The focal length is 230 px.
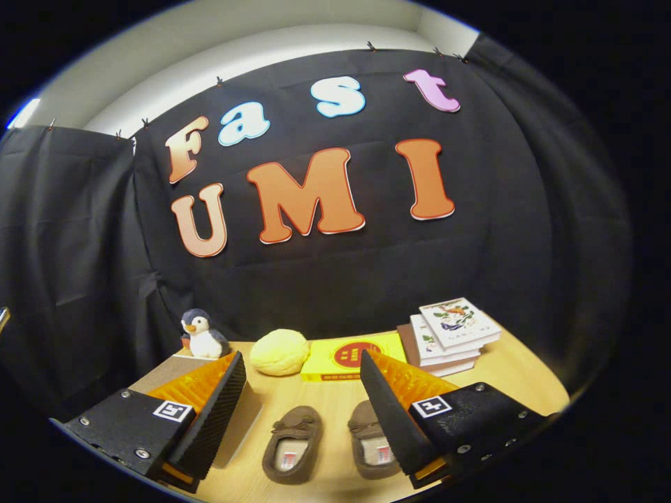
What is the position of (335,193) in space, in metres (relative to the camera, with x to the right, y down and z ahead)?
(0.005, -0.216, 0.731)

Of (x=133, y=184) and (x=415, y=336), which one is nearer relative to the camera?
(x=415, y=336)

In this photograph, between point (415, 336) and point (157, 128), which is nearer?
point (415, 336)

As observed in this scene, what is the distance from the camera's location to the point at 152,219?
0.857 meters

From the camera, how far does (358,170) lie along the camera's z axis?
713 mm

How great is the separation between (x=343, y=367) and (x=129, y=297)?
1028 mm

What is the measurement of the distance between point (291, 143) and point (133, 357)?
1.299m

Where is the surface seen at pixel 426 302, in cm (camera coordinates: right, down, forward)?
(33.1, 20.4, 75.8)

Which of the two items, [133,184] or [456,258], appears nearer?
[456,258]

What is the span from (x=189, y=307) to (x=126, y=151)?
1138 mm

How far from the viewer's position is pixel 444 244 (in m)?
0.726

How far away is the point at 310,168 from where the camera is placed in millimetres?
726

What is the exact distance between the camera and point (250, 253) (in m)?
0.812

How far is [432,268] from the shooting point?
74.1 centimetres

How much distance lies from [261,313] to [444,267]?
715 mm

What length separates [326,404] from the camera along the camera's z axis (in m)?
0.394

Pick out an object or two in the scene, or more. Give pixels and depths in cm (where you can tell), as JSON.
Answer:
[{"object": "wooden table", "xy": [519, 381]}, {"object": "yellow box", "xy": [337, 356], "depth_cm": 54.5}, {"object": "penguin toy", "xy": [201, 334], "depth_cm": 59.0}, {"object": "yellow ball", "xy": [279, 353], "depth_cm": 50.8}, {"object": "storage box", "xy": [240, 426], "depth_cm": 29.6}]

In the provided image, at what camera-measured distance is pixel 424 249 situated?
0.735 metres
